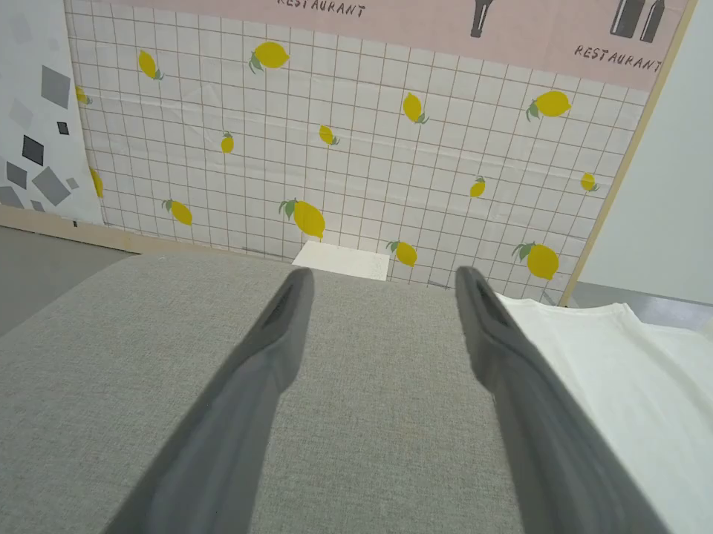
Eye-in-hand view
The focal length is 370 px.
### How far is pixel column 157, row 156 from where the picture was taken? (Unit: millimeters)
Approx. 915mm.

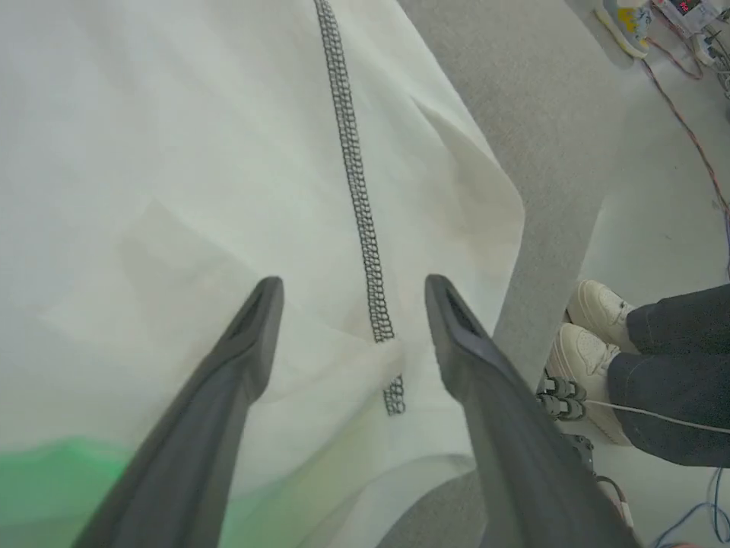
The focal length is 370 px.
### How far is pixel column 34, row 29 from where the picture was taken? (Unit: millimeters)
Approx. 115mm.

